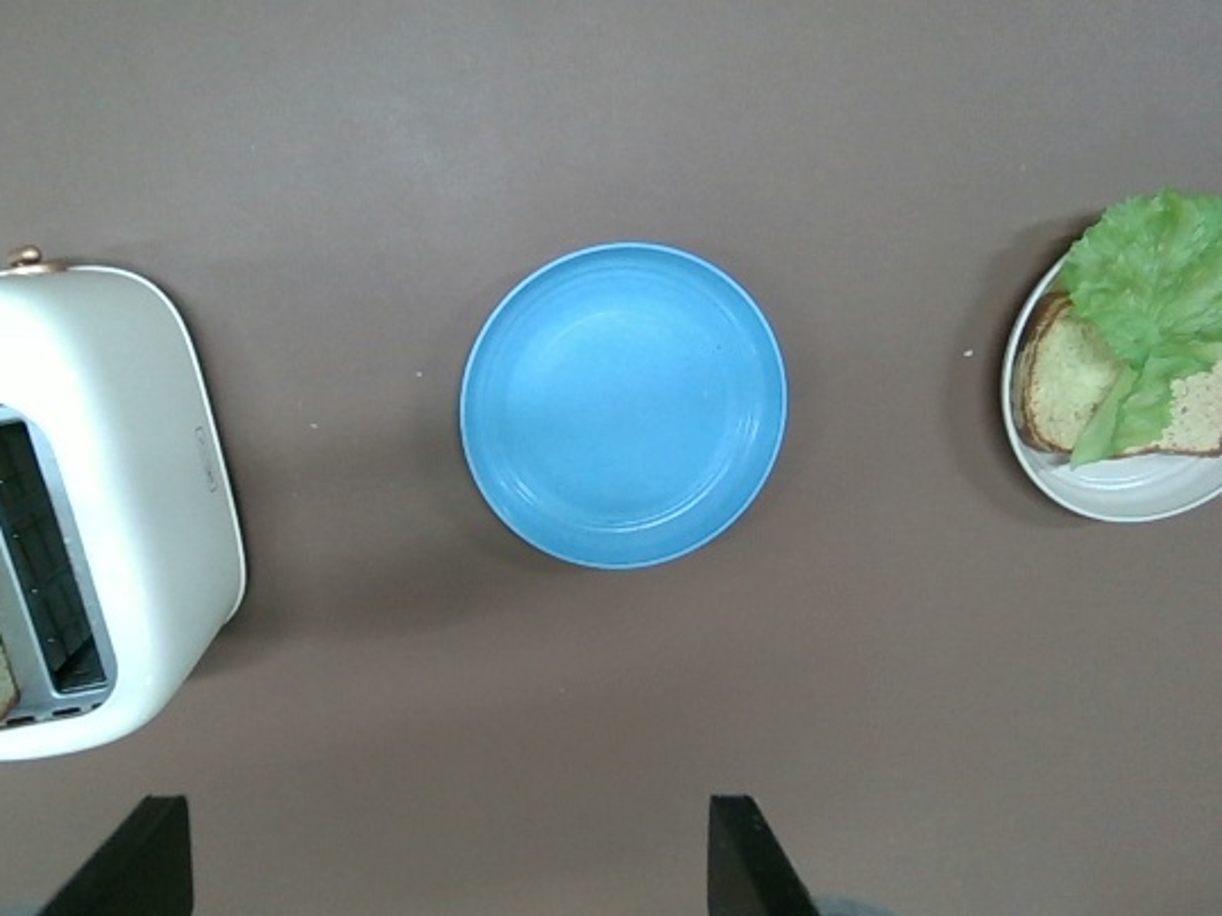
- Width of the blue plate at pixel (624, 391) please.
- approximately 19.8 centimetres
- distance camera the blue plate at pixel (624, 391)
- approximately 54.4 centimetres
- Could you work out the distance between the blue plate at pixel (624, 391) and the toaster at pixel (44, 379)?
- approximately 32.0 centimetres
